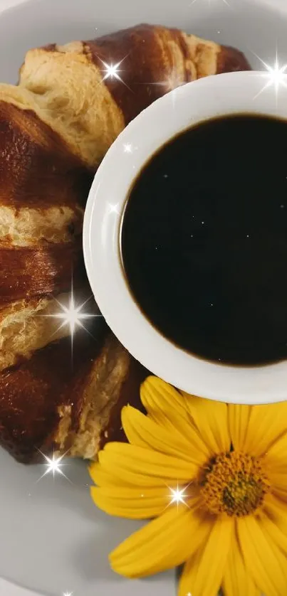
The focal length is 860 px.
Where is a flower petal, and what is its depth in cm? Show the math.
Position in the image: (160, 543)
Opposite edges: (113, 570), (204, 520)
Apparent size = sqrt((204 - 113)^2 + (570 - 520)^2) = 104 px
Physical size: about 2.9 cm
Depth = focal length * physical size / apparent size = 860 * 2.9 / 104 = 24.0 cm
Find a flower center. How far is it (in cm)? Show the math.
Position in the image: (233, 484)
Opposite edges: (201, 493), (265, 475)
Apparent size = sqrt((265 - 201)^2 + (493 - 475)^2) = 66 px
Physical size: about 1.9 cm
Depth = focal length * physical size / apparent size = 860 * 1.9 / 66 = 24.8 cm
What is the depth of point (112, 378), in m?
0.24
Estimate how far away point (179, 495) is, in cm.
24.3
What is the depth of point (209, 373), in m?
0.23
